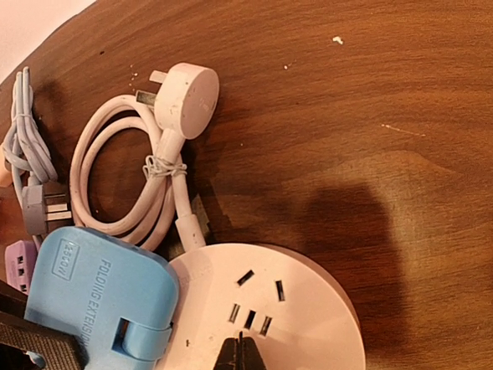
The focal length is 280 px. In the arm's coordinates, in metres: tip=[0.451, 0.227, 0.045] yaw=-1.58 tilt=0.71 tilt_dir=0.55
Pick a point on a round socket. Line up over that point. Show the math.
Round socket: pixel (297, 331)
Where the gripper would land: (268, 327)
Gap right in the picture ≈ 0.021 m
Gap up in the picture ≈ 0.009 m
Picture right, in the arm's axes = (cos(yaw), sin(yaw)) = (cos(-1.58), sin(-1.58)) = (-0.009, -1.000)
Picture up, in the arm's axes = (-sin(yaw), cos(yaw)) = (1.000, -0.009)
Move = gap right × picture right + gap up × picture up = 0.021 × (-0.009, -1.000) + 0.009 × (1.000, -0.009) = (0.009, -0.021) m
Target = tip + move = (0.451, 0.227) + (0.009, -0.021) = (0.460, 0.206) m
Distance to move = √(0.009² + (-0.021)²) = 0.023 m
Already lined up (within 0.02 m)? 0.023 ≥ 0.02, so no
